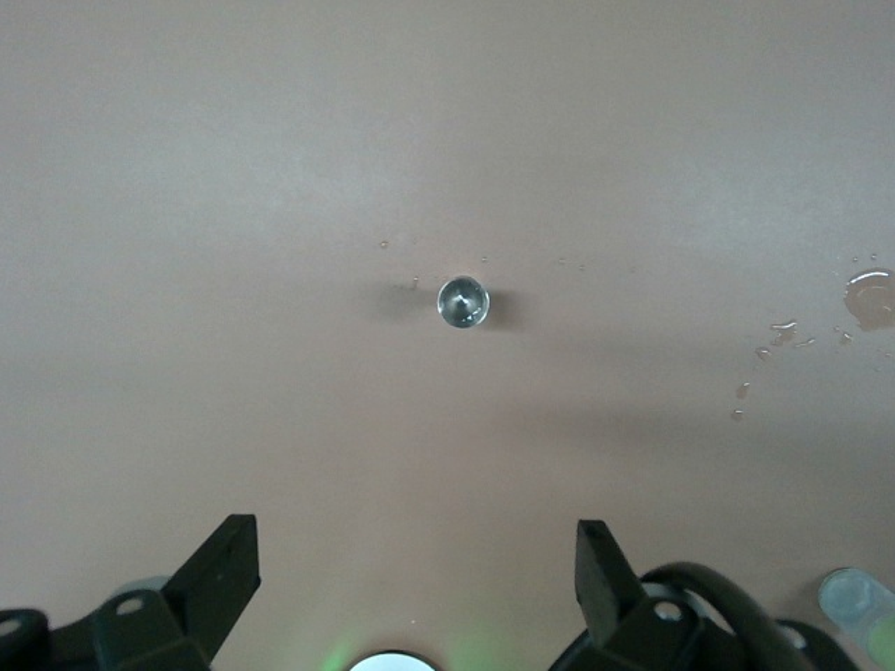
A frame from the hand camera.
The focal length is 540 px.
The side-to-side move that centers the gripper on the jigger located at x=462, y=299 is 20 millimeters right.
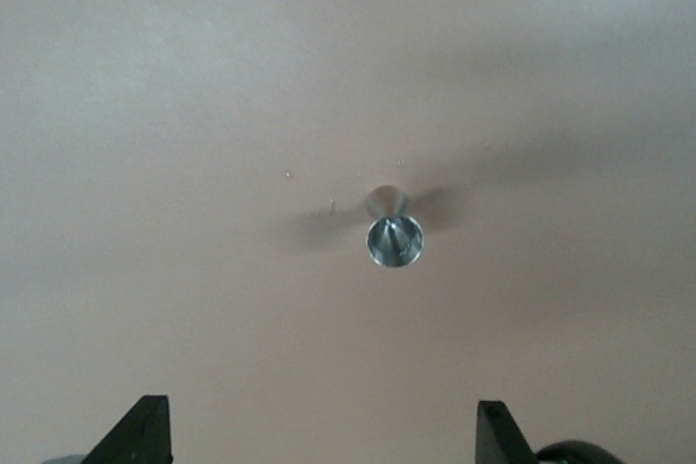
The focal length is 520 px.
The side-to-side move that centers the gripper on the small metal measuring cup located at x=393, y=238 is 41 millimeters right.
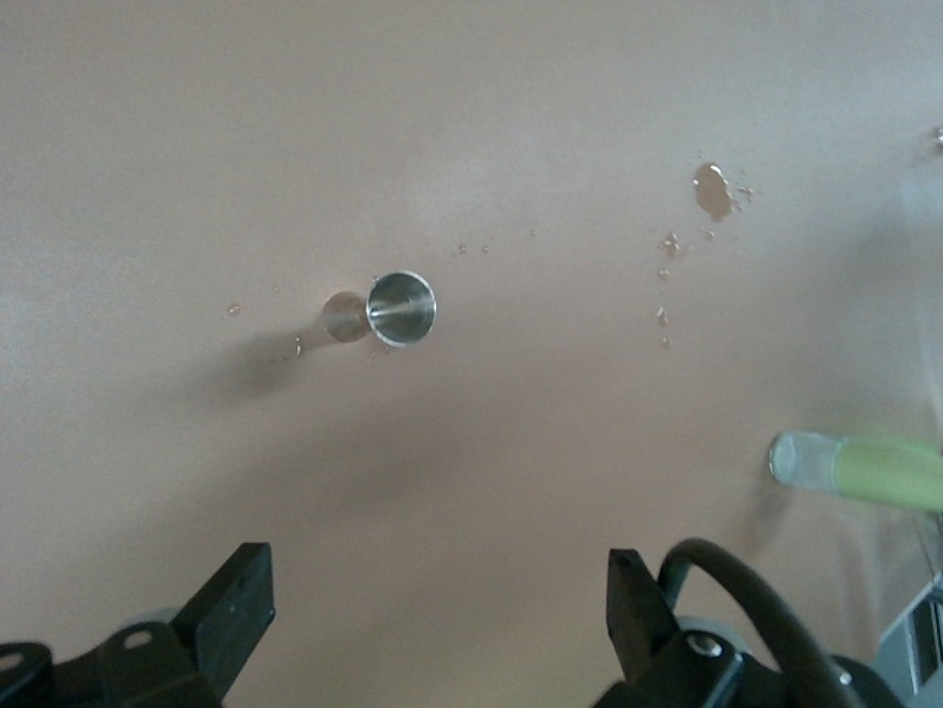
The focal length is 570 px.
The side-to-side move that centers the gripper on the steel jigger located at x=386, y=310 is 49 millimeters left.
